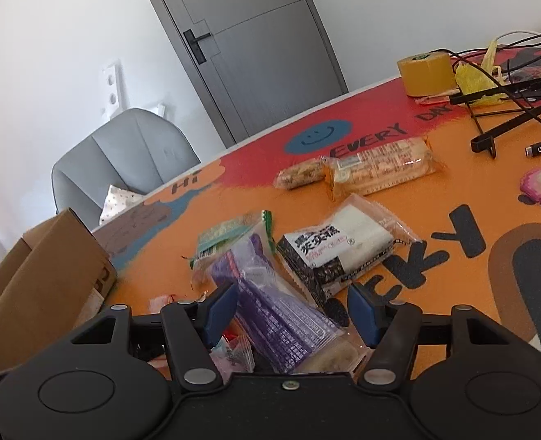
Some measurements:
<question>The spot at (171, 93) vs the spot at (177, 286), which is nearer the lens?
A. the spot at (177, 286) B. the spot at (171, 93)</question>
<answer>A</answer>
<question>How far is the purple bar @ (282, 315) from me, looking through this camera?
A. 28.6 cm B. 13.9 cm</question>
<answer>B</answer>
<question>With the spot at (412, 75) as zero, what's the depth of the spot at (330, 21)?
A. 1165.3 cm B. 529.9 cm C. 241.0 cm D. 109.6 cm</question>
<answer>D</answer>
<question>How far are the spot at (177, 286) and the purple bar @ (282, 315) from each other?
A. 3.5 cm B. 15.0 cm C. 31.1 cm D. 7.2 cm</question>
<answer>B</answer>
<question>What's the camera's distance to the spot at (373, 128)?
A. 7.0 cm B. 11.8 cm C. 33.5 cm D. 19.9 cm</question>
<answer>C</answer>
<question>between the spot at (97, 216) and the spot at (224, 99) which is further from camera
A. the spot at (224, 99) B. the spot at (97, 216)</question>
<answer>A</answer>
